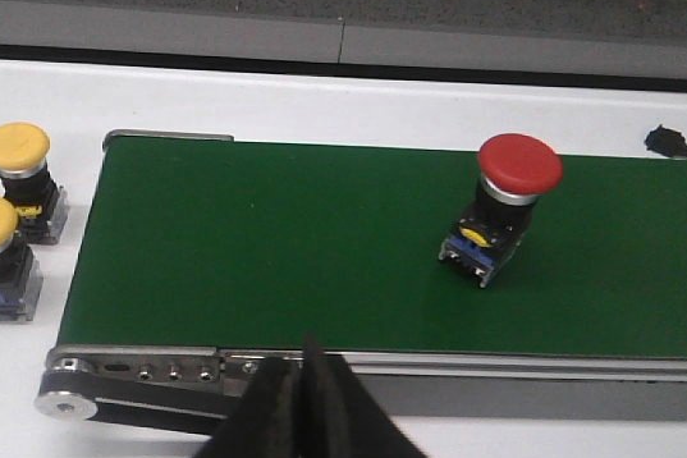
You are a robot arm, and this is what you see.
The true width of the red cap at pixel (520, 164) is 39 mm.
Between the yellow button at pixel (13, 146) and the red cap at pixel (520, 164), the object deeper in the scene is the yellow button.
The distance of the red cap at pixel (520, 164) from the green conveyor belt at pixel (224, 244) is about 157 mm.
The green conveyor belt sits 346 mm from the camera.
